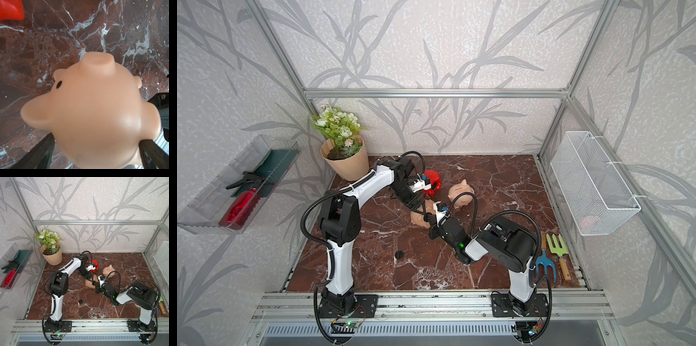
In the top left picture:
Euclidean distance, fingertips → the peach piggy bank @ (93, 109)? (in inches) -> 1.8 inches
